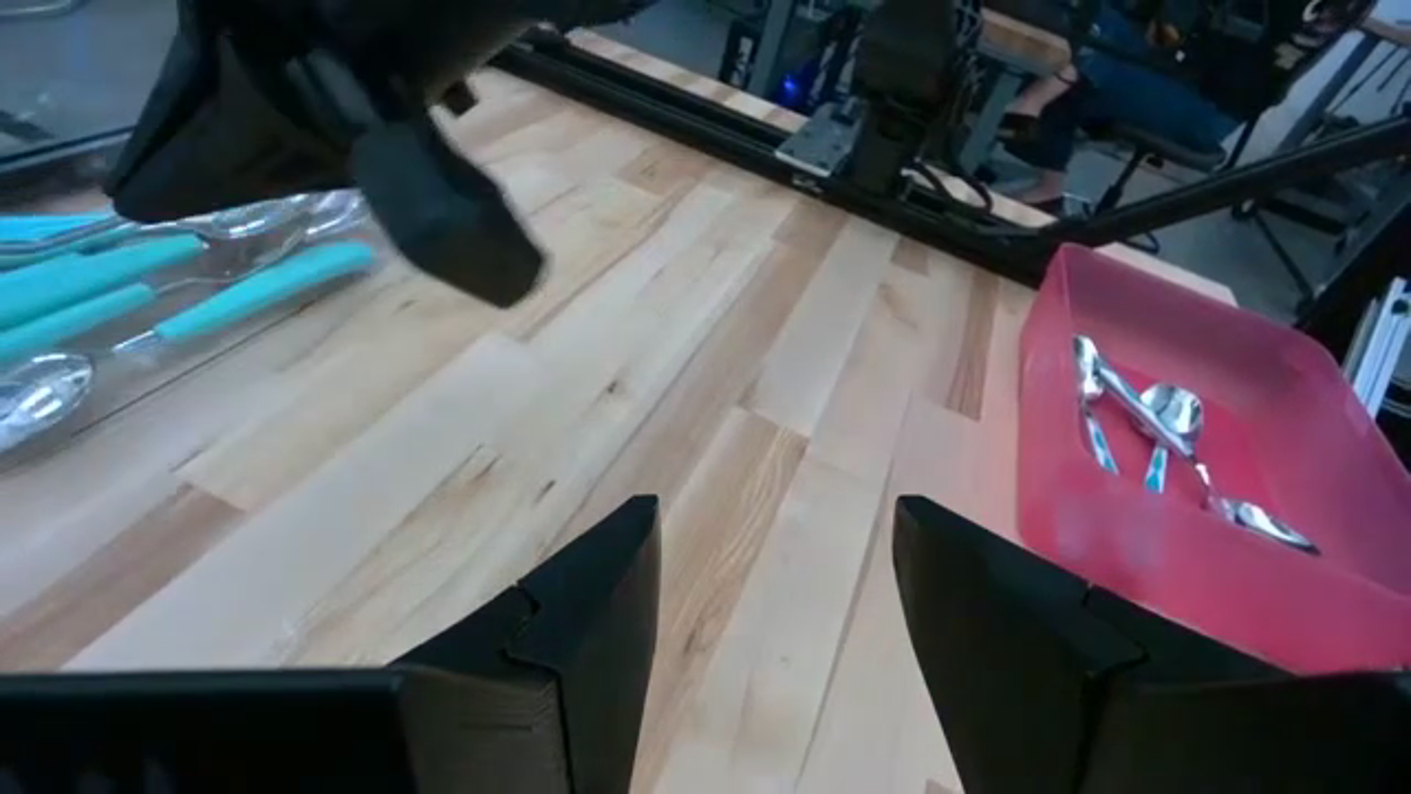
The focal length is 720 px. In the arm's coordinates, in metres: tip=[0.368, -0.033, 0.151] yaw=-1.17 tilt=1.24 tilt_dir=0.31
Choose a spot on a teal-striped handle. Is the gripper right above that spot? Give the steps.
Teal-striped handle: pixel (331, 261)
Going straight down, the gripper lands: below the picture
Gap right in the picture: about -0.173 m
Gap up in the picture: about 0.248 m
Picture right, in the arm's axes = (cos(yaw), sin(yaw)) = (cos(-1.17), sin(-1.17)) = (0.390, -0.921)
Picture up, in the arm's axes = (-sin(yaw), cos(yaw)) = (0.921, 0.390)
Move = gap right * picture right + gap up * picture up = -0.173 * (0.390, -0.921) + 0.248 * (0.921, 0.390) = (0.161, 0.256) m
New position = tip + move = (0.368, -0.033) + (0.161, 0.256) = (0.529, 0.223) m
Length of the move = sqrt(0.161^2 + 0.256^2) = 0.302 m
Lined up (within 0.02 m)? 0.302 >= 0.02, so no
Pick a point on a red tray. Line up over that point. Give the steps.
Red tray: pixel (1295, 607)
Going straight down, the gripper lands: below the picture
Gap right in the picture: about 0.283 m
Gap up in the picture: about 0.109 m
Picture right, in the arm's axes = (cos(yaw), sin(yaw)) = (cos(-1.17), sin(-1.17)) = (0.390, -0.921)
Picture up, in the arm's axes = (-sin(yaw), cos(yaw)) = (0.921, 0.390)
Move = gap right * picture right + gap up * picture up = 0.283 * (0.390, -0.921) + 0.109 * (0.921, 0.390) = (0.211, -0.218) m
New position = tip + move = (0.368, -0.033) + (0.211, -0.218) = (0.579, -0.251) m
Length of the move = sqrt(0.211^2 + (-0.218)^2) = 0.303 m
Already lined up (within 0.02 m)? 0.303 >= 0.02, so no
